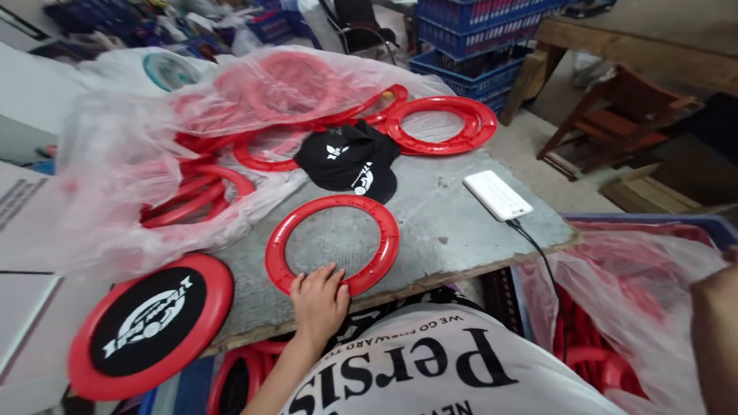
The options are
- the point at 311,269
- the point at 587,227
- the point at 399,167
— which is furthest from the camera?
the point at 587,227

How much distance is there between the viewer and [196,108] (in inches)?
23.16

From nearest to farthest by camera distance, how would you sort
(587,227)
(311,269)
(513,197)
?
1. (513,197)
2. (311,269)
3. (587,227)

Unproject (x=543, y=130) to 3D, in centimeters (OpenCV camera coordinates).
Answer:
(116.3, -68.0, 112.6)

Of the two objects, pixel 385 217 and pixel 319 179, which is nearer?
pixel 385 217

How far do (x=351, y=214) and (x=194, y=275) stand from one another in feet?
1.26

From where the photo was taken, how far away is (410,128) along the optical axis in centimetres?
55.4

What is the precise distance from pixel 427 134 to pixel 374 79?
0.835 feet

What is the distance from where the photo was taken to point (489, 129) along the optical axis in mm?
457

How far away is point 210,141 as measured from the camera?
64.8 cm

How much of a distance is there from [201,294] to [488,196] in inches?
25.42

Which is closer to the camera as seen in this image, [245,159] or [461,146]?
[461,146]

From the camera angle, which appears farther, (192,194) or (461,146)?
(192,194)

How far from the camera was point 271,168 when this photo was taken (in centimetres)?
61.9

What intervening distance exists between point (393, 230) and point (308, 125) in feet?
1.79

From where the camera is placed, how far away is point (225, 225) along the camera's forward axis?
50.5cm

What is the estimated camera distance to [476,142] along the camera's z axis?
1.489ft

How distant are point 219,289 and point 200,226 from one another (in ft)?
0.59

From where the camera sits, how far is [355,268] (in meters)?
0.40

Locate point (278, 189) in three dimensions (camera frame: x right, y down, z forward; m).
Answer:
(-0.235, -0.065, 0.550)

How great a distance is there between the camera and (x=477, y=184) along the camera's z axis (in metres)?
0.39

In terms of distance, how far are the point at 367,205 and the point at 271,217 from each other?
10.44 inches

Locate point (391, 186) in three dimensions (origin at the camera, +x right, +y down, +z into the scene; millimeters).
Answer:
(58, -70, 480)
